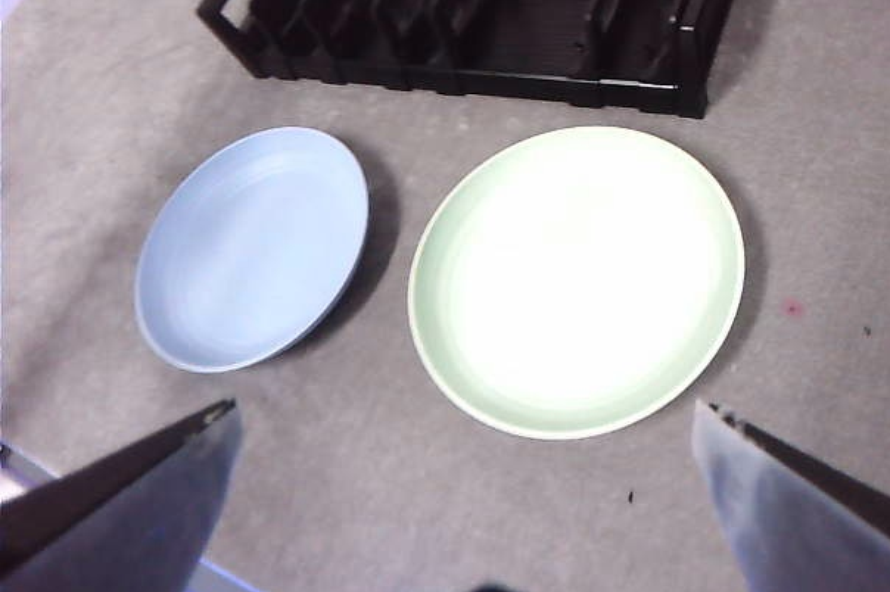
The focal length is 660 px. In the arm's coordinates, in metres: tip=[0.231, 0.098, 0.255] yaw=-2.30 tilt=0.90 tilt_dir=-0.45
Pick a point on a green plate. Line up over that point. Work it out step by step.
Green plate: pixel (578, 277)
Where the gripper would land: (636, 553)
Offset right in the image ≈ -0.019 m
Offset up in the image ≈ 0.159 m
Image right, in the arm's axes = (cos(yaw), sin(yaw)) = (cos(-2.30), sin(-2.30)) = (-0.666, -0.746)
Image up, in the arm's axes = (-sin(yaw), cos(yaw)) = (0.746, -0.666)
Move = offset right × image right + offset up × image up = -0.019 × (-0.666, -0.746) + 0.159 × (0.746, -0.666) = (0.131, -0.092) m
New position = tip + move = (0.231, 0.098) + (0.131, -0.092) = (0.362, 0.006) m
Distance to move = √(0.131² + (-0.092)²) = 0.160 m
Lined up before moving (within 0.02 m)? 0.160 ≥ 0.02, so no
